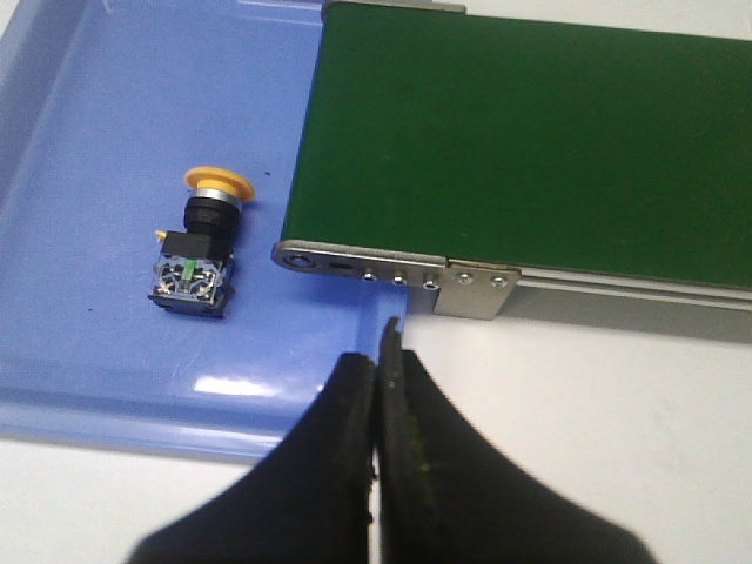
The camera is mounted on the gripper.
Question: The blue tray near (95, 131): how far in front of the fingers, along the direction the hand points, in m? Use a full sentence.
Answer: Depth-wise, along the approach, the blue tray near (95, 131) lies in front of the fingers by 0.264 m.

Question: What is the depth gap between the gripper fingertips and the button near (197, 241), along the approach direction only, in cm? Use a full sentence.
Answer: For the fingertips to be even with the button near (197, 241), the arm must advance 18.5 cm.

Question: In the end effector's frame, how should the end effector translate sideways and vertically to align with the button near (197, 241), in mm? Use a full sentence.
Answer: To line the gripper up with the button near (197, 241) in its own frame, it should move 89 mm left and 24 mm down.

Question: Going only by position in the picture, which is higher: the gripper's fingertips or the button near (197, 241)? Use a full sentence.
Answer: The button near (197, 241) is higher in the picture.

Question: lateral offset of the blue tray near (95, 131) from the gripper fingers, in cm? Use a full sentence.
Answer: The left/right gap between the gripper fingers and the blue tray near (95, 131) measures 16.6 cm left.

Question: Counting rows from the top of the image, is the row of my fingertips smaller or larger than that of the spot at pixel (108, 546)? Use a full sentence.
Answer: The row number is smaller for the fingertips.

